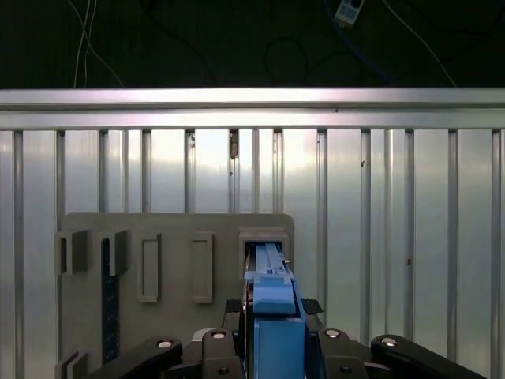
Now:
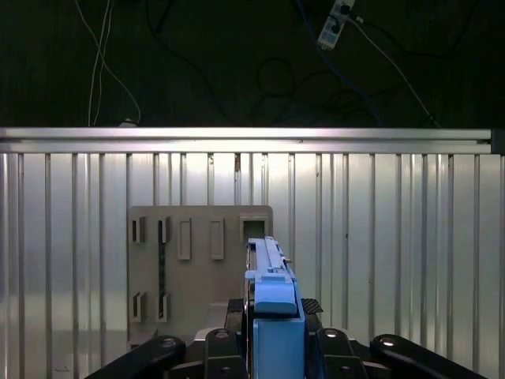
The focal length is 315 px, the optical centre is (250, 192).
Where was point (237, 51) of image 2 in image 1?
[241, 30]
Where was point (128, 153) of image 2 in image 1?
[59, 130]
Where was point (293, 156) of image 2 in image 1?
[323, 134]
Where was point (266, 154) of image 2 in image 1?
[280, 130]
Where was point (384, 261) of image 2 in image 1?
[473, 304]
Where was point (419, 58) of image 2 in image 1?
[454, 35]
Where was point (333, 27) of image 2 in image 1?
[353, 0]
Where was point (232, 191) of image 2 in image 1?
[225, 190]
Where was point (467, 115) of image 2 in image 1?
out of view
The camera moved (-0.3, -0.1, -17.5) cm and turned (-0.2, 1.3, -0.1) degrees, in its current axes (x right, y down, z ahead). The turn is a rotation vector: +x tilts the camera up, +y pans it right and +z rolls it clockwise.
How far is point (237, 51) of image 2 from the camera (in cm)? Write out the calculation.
In image 1: (241, 30)
Lens distortion: small
Without the rotation = (241, 30) rotated by (0.2, -1.3, 0.1) degrees = (234, 28)
Shift in y = 28 - 51 = -23 px
Pixels from centre = 28 - 192 = -164 px
Depth = (focal length * move down - pixels from centre * move ahead) / shift = (315 * (-0.1) - (-164) * (-17.5)) / (-23) = (-31.5 - 2870) / (-23) = -2901.5 / (-23) = 126.2 cm
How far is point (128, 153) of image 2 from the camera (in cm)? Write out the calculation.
In image 1: (59, 130)
Lens distortion: small
Without the rotation = (59, 130) rotated by (0.2, -1.3, 0.1) degrees = (49, 128)
Shift in x = 49 - 128 = -79 px
Pixels from centre = 49 - 250 = -201 px
Depth = (focal length * move right - pixels from centre * move ahead) / shift = (315 * (-0.3) - (-201) * (-17.5)) / (-79) = (-94.5 - 3517.5) / (-79) = -3612 / (-79) = 45.7 cm
